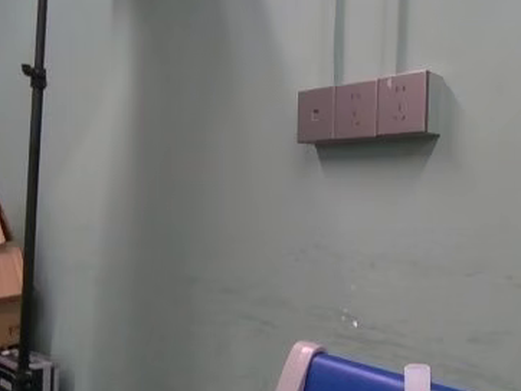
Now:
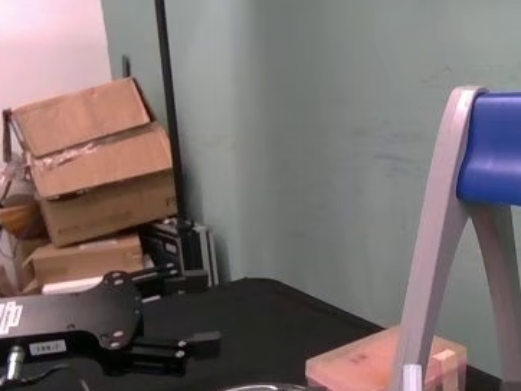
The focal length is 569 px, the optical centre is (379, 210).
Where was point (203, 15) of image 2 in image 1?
[83, 144]
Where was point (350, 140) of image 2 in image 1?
[217, 295]
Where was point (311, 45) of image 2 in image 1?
[189, 197]
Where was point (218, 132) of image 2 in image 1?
[80, 262]
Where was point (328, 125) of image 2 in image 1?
[197, 277]
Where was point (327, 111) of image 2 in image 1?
[198, 263]
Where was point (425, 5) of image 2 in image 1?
[299, 185]
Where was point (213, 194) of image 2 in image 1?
[66, 326]
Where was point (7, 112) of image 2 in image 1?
out of view
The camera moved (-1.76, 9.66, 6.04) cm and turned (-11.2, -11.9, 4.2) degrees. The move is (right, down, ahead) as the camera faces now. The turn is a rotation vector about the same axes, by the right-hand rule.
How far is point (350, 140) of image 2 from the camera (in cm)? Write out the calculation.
Match in image 1: (217, 295)
Lens distortion: small
Without the rotation = (217, 295) rotated by (11.2, 11.9, -4.2) degrees = (343, 189)
Parallax in y = 189 - 140 = 49 px
Pixels from centre = 189 - 210 = -21 px
Depth = (focal length * move down - pixels from centre * move ahead) / parallax = (569 * 9.66 - (-21) * 6.04) / 49 = (5496.54 - (-126.84)) / 49 = 5623.38 / 49 = 114.8 cm
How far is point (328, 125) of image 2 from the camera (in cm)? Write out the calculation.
Match in image 1: (197, 277)
Lens distortion: small
Without the rotation = (197, 277) rotated by (11.2, 11.9, -4.2) degrees = (323, 173)
Parallax in y = 173 - 125 = 48 px
Pixels from centre = 173 - 210 = -37 px
Depth = (focal length * move down - pixels from centre * move ahead) / parallax = (569 * 9.66 - (-37) * 6.04) / 48 = (5496.54 - (-223.48)) / 48 = 5720.02 / 48 = 119.2 cm
